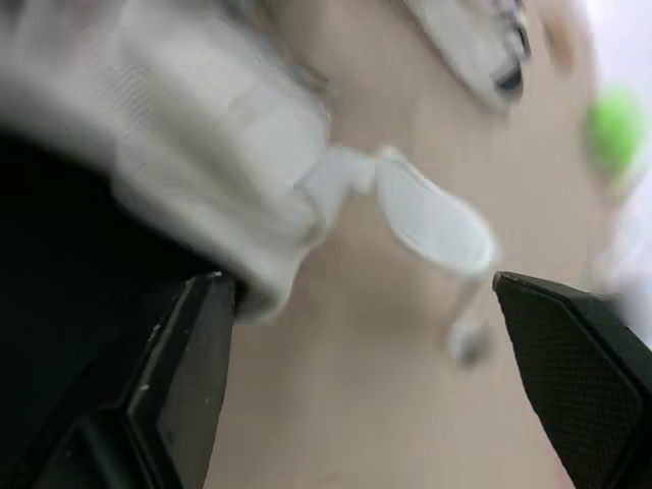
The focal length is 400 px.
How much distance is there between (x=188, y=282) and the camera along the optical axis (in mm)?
81

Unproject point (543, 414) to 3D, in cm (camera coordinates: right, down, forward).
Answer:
(4.4, 3.4, 8.1)

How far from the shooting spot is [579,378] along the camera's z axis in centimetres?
6.9

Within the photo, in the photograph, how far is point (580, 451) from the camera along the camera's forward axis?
6.8 cm

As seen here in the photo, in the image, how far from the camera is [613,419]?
60 mm

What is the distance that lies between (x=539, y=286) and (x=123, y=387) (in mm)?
80

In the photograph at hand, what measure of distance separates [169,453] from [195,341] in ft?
0.057

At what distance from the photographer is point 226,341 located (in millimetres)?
92

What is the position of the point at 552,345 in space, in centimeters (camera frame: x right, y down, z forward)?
(4.4, 1.9, 7.7)

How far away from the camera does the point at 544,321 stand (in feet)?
0.265

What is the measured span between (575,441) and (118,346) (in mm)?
79

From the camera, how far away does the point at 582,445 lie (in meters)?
0.067

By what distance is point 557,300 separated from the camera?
0.255ft

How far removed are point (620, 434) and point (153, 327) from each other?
7.5 centimetres

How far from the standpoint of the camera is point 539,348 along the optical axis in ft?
0.270

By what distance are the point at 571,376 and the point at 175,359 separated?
0.069 m

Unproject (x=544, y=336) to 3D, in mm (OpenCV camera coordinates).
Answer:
(44, 18, 81)
